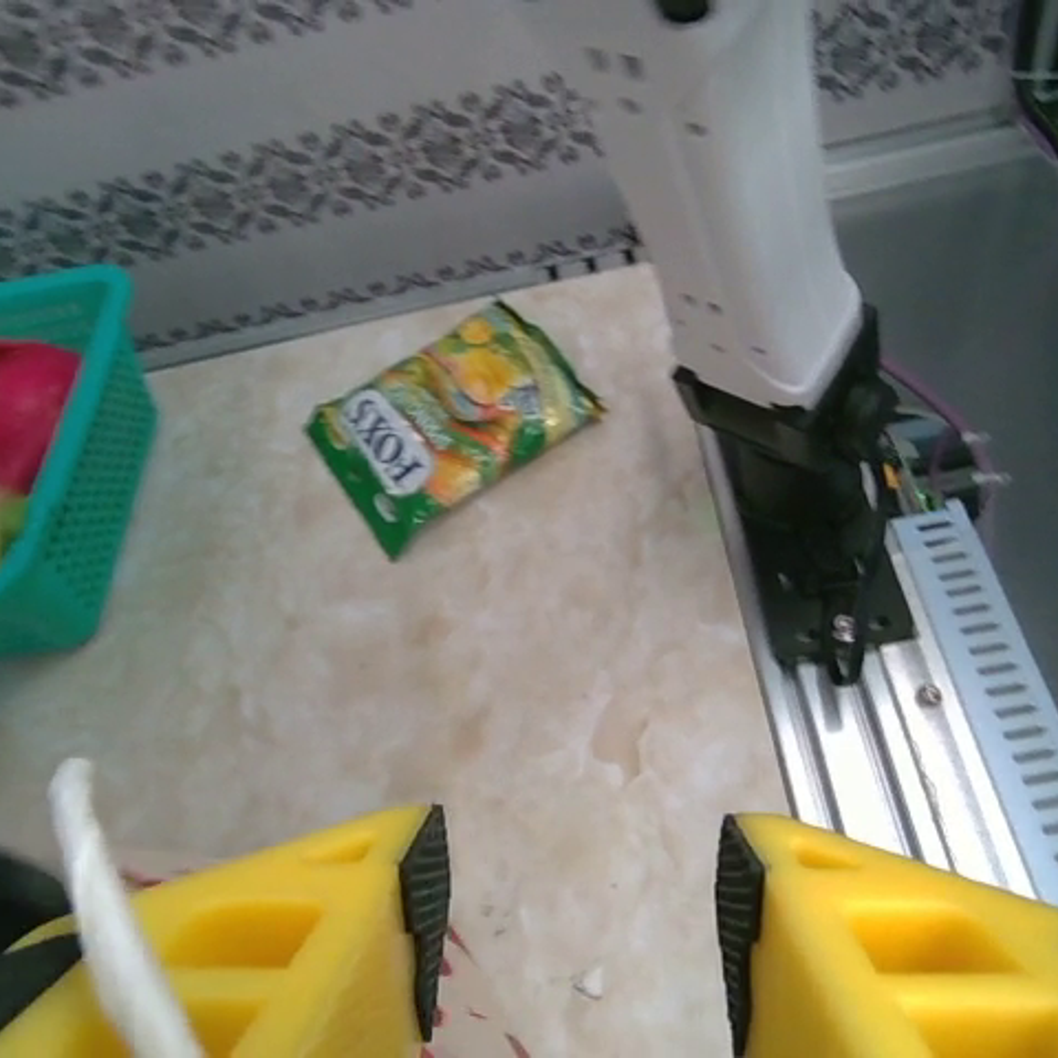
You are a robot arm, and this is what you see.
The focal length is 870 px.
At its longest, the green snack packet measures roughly 164 millimetres.
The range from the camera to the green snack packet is 534 millimetres.
